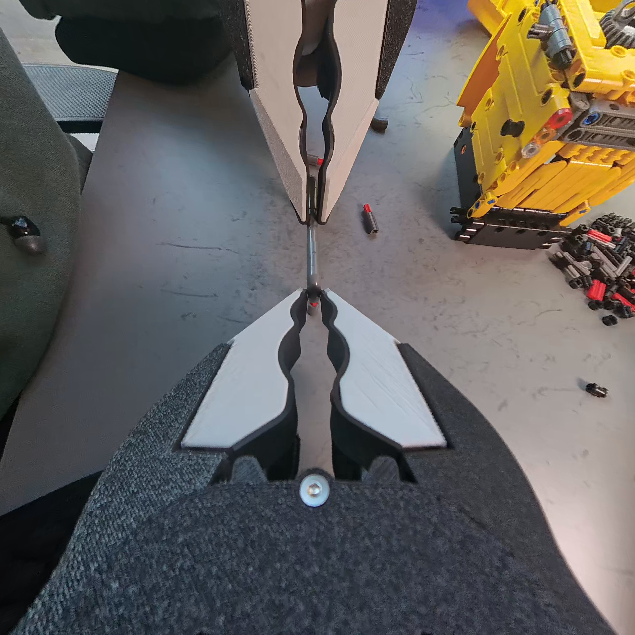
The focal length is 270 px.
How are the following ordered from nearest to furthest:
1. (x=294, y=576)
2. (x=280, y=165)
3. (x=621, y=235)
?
(x=294, y=576) → (x=280, y=165) → (x=621, y=235)

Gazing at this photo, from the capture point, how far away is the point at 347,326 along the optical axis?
10.4 centimetres

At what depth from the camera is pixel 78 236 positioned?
18.9 centimetres

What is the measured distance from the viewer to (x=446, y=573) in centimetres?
4.2

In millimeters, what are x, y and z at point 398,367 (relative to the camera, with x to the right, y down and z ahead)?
(26, 16, 86)

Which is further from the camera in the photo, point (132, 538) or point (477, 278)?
point (477, 278)

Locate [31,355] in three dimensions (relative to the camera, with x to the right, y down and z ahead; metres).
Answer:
(-0.167, 0.022, 0.155)

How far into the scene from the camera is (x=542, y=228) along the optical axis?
7.48 inches

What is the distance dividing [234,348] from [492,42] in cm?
24.8

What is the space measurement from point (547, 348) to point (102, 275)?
312mm

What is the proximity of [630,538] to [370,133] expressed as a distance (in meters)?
0.334

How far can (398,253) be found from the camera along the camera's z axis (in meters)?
0.204

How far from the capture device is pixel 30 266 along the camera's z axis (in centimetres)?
15.4

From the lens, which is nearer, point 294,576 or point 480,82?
point 294,576

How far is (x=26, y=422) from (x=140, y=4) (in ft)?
1.072

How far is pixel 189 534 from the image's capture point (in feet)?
0.150

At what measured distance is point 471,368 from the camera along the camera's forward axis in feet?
0.588

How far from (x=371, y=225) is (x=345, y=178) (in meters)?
0.059

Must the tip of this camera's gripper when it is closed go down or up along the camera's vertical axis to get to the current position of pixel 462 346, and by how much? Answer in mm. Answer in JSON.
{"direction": "down", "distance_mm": 34}

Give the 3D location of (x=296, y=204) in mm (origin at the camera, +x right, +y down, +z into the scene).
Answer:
(-12, -65, 152)

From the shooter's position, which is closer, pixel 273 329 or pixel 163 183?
pixel 273 329

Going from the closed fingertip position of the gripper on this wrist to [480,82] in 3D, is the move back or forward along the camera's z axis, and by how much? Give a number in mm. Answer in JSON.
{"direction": "forward", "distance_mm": 39}

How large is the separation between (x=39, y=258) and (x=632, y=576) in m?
0.383

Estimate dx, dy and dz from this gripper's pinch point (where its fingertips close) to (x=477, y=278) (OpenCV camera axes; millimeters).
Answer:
(121, -15, 49)

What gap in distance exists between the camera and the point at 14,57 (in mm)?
161

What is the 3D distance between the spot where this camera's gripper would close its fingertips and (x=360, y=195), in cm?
11.4

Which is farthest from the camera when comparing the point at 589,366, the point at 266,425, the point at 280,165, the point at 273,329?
the point at 589,366
